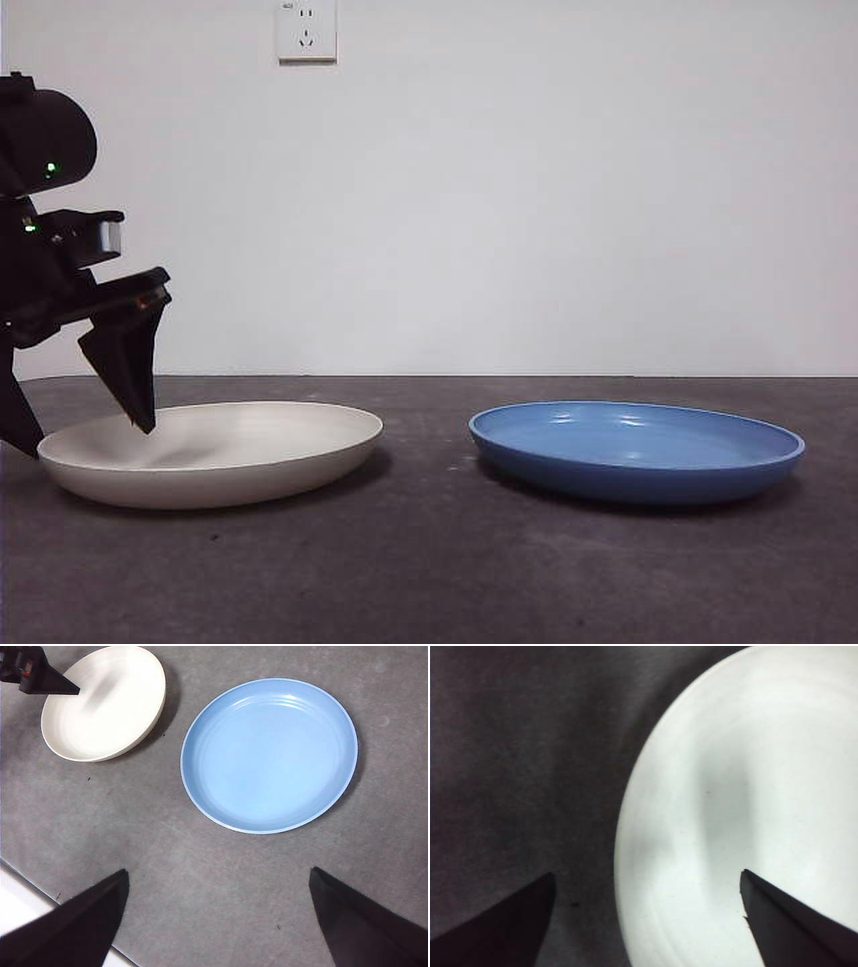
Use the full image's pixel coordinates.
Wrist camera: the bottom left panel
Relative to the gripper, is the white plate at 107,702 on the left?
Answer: yes
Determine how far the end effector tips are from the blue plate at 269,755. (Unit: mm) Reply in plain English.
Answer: From the fingertips, the distance to the blue plate at 269,755 comes to 265 millimeters.
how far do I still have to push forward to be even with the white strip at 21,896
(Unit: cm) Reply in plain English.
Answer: The along-axis distance from the fingertips to the white strip at 21,896 works out to 21.1 centimeters.
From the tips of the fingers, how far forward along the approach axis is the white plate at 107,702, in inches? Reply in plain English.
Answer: Along the tool axis, the white plate at 107,702 sits beyond the tool tip by 14.8 inches.
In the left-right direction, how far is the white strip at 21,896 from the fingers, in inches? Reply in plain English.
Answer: I need to move sideways to line up with the white strip at 21,896, and the move is 9.9 inches to the left.
